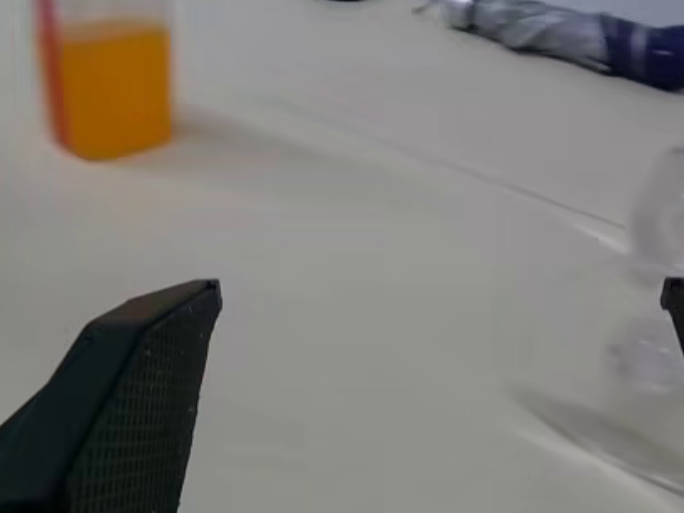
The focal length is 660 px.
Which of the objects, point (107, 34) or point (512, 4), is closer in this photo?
point (107, 34)

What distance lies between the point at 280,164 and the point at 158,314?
27.2 centimetres

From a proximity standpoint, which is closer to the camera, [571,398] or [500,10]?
[571,398]

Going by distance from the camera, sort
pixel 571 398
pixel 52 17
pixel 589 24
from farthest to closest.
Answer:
1. pixel 589 24
2. pixel 52 17
3. pixel 571 398

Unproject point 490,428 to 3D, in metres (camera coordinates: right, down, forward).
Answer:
(0.047, 0.054, 0.206)

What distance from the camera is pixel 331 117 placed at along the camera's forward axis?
0.41m

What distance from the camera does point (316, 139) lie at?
14.94 inches

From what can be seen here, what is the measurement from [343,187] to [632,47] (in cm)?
35.4

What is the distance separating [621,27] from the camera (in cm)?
55.2

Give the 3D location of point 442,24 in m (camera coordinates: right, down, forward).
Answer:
(0.101, -0.234, 0.651)

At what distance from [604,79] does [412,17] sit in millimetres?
208

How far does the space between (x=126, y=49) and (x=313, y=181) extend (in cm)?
11.0

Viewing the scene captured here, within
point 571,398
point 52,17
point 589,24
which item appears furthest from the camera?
point 589,24

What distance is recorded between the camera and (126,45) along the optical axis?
0.32 metres

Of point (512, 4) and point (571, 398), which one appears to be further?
point (512, 4)

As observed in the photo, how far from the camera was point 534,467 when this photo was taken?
194 mm

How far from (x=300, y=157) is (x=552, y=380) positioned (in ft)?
0.61

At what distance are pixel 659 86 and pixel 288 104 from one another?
1.092ft

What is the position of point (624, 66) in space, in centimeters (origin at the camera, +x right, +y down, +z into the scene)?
(24.4, -16.4, 54.9)

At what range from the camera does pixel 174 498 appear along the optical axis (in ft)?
0.27

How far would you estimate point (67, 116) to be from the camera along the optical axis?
31.6cm

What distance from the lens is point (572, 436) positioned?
0.673 ft

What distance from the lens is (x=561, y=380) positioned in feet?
0.74
